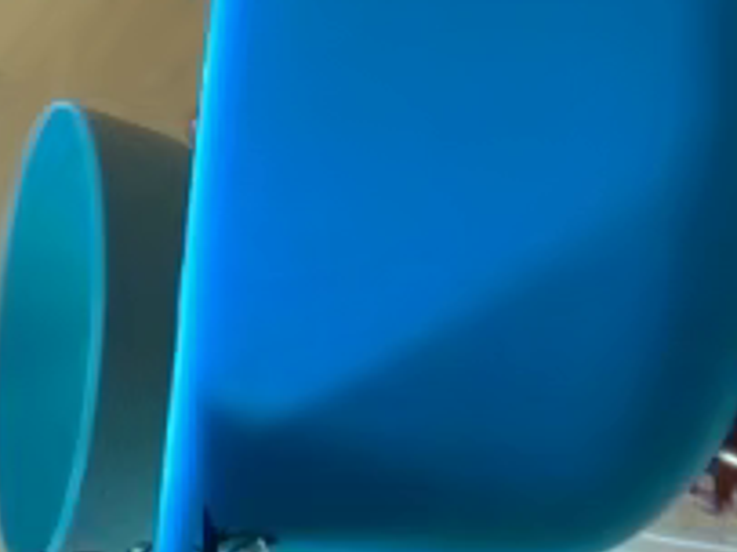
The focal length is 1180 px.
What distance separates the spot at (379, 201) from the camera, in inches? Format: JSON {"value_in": 3.4}
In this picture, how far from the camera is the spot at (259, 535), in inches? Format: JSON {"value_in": 3.6}
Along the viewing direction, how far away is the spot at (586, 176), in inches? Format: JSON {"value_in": 3.5}
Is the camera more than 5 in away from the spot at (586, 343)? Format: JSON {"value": false}
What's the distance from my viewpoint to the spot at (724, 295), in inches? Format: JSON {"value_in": 3.8}
